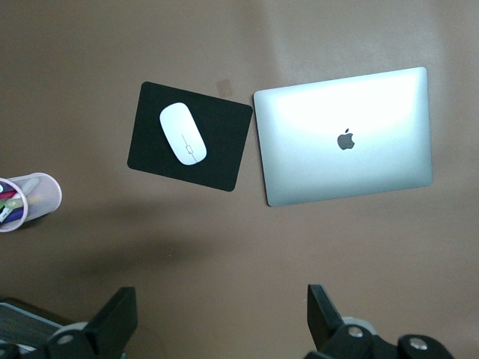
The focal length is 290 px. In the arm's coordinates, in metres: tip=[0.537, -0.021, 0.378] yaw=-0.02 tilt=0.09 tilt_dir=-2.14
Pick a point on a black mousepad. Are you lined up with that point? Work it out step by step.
Black mousepad: at (221, 120)
Spot straight below the gripper: (245, 183)
Gap right in the image ≈ -0.040 m
Gap up in the image ≈ 0.116 m
Image right, in the arm's axes = (cos(yaw), sin(yaw)) = (cos(-0.02), sin(-0.02)) = (1.000, -0.020)
Image up, in the arm's axes = (-sin(yaw), cos(yaw)) = (0.020, 1.000)
Move = gap right × image right + gap up × image up = -0.040 × (1.000, -0.020) + 0.116 × (0.020, 1.000) = (-0.038, 0.117) m
Goal = tip + move = (0.537, -0.021) + (-0.038, 0.117) = (0.499, 0.096) m
Length of the move = √((-0.038)² + 0.117²) = 0.123 m
Lined up (within 0.02 m)? 0.123 ≥ 0.02, so no
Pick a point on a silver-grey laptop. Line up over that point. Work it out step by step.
Silver-grey laptop: at (345, 137)
Spot straight below the gripper: (245, 183)
Gap right in the image ≈ 0.180 m
Gap up in the image ≈ 0.080 m
Image right, in the arm's axes = (cos(yaw), sin(yaw)) = (cos(-0.02), sin(-0.02)) = (1.000, -0.020)
Image up, in the arm's axes = (-sin(yaw), cos(yaw)) = (0.020, 1.000)
Move = gap right × image right + gap up × image up = 0.180 × (1.000, -0.020) + 0.080 × (0.020, 1.000) = (0.182, 0.076) m
Goal = tip + move = (0.537, -0.021) + (0.182, 0.076) = (0.719, 0.055) m
Length of the move = √(0.182² + 0.076²) = 0.197 m
Lined up before the move (within 0.02 m)? 0.197 ≥ 0.02, so no
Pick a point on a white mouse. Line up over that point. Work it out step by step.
White mouse: at (177, 121)
Spot straight below the gripper: (245, 183)
Gap right in the image ≈ -0.117 m
Gap up in the image ≈ 0.115 m
Image right, in the arm's axes = (cos(yaw), sin(yaw)) = (cos(-0.02), sin(-0.02)) = (1.000, -0.020)
Image up, in the arm's axes = (-sin(yaw), cos(yaw)) = (0.020, 1.000)
Move = gap right × image right + gap up × image up = -0.117 × (1.000, -0.020) + 0.115 × (0.020, 1.000) = (-0.115, 0.117) m
Goal = tip + move = (0.537, -0.021) + (-0.115, 0.117) = (0.422, 0.096) m
Length of the move = √((-0.115)² + 0.117²) = 0.164 m
Lined up before the move (within 0.02 m)? 0.164 ≥ 0.02, so no
